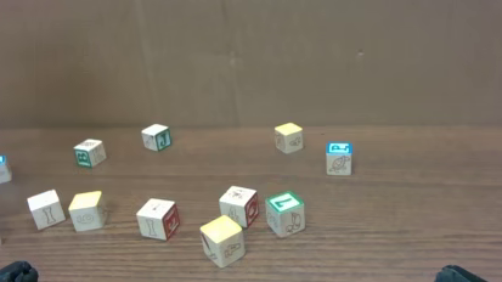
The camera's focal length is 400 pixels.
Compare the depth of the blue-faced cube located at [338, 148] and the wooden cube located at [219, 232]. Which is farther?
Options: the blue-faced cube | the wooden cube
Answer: the blue-faced cube
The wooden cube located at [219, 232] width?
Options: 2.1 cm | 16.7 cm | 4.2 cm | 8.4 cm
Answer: 4.2 cm
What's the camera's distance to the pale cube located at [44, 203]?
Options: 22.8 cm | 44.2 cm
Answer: 44.2 cm
